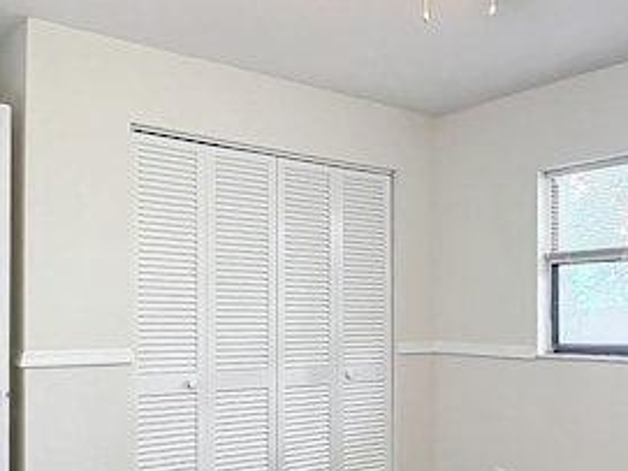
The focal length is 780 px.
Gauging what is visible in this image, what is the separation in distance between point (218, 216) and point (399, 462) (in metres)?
1.71

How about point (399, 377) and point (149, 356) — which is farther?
point (399, 377)

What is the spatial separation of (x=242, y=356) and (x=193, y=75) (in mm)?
1318

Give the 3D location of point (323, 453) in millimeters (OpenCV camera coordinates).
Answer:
(51, 1155, 4010)

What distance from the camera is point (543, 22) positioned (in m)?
3.09

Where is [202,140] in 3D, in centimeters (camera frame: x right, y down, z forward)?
(-50, -42, 375)

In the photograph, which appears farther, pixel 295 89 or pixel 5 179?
pixel 295 89

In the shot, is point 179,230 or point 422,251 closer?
point 179,230

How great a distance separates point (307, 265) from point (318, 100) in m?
0.84

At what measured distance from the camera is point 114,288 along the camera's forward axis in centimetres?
339

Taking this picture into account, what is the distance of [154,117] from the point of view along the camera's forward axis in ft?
11.7

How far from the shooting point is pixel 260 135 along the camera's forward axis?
3892 mm

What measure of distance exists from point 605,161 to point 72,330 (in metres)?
2.50

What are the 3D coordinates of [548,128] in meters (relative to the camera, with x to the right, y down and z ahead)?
(1.18, -0.52, 3.88)

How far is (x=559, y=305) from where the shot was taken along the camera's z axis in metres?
3.85

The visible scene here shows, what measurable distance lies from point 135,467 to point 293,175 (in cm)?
162

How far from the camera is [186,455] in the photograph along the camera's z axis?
3.58 m

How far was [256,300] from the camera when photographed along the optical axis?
12.7 ft

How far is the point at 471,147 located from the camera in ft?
14.2

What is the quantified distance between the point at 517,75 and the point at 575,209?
0.71m

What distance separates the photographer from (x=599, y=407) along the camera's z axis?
3488 millimetres
